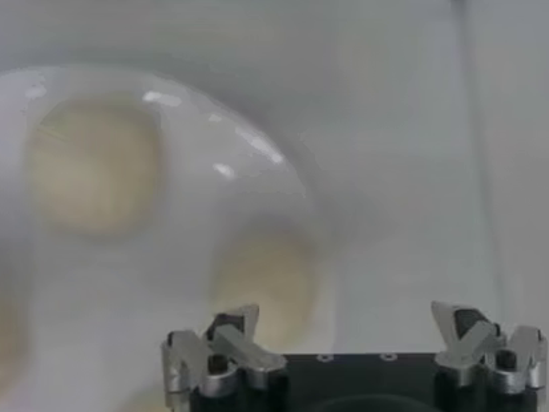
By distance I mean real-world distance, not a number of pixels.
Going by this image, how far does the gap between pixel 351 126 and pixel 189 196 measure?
0.16 metres

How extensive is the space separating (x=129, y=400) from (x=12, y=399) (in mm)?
66

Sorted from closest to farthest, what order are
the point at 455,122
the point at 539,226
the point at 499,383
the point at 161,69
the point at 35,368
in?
the point at 499,383
the point at 35,368
the point at 161,69
the point at 539,226
the point at 455,122

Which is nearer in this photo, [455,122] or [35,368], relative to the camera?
[35,368]

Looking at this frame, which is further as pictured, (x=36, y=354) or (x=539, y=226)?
(x=539, y=226)

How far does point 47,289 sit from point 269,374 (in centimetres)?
20.4

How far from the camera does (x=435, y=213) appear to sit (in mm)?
411

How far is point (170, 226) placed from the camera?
32.5 centimetres

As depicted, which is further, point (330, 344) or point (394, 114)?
point (394, 114)

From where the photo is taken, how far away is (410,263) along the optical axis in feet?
1.30

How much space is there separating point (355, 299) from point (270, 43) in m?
0.23

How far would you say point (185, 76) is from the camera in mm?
344

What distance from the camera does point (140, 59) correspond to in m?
0.33

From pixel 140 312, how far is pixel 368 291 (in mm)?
186

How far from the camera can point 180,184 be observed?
0.33 meters

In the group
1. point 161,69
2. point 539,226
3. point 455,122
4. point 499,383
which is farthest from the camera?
point 455,122

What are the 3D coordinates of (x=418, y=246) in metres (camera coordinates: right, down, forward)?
(0.136, 0.038, 0.400)

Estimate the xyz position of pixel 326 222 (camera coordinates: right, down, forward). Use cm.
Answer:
(4.5, 1.4, 36.8)

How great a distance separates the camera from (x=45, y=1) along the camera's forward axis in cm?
31.8

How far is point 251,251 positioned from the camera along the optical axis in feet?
1.12

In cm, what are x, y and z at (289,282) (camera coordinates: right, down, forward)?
(1.3, 6.1, 34.9)

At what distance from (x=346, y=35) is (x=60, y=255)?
0.967 ft

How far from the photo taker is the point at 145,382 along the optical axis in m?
0.31
